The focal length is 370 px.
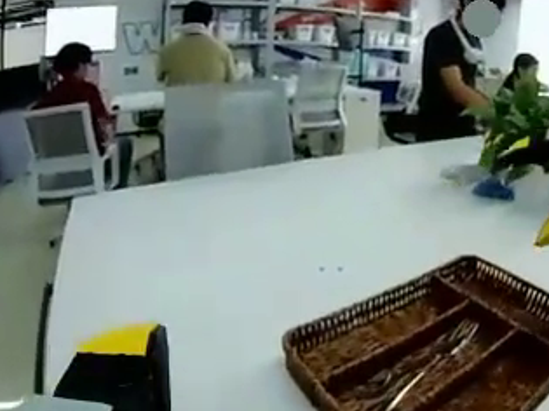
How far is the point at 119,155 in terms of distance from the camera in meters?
2.302

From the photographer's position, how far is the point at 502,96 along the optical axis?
2.454 ft

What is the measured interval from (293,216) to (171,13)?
13.832 ft

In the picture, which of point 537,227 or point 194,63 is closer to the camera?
point 537,227

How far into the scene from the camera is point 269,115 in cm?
131.3

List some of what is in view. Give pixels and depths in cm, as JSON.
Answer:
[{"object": "brown wicker tray", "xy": [321, 335], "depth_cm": 45.9}, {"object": "green plant", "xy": [521, 122], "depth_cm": 67.5}]

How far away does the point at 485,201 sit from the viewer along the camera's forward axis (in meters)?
0.843

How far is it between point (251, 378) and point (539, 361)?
1.181 ft

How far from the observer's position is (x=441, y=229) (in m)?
0.735

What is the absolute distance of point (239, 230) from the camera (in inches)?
31.05

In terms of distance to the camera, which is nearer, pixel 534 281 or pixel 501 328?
pixel 501 328

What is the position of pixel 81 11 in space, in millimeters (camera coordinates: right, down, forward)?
(-1660, -1402, 2357)

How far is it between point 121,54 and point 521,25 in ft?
18.695

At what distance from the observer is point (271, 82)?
4.266ft

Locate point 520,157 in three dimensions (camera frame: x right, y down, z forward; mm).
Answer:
(264, -47, 332)

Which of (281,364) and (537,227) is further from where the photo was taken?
(537,227)

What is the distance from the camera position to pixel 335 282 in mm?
600

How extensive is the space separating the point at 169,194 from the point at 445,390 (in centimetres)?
82.9
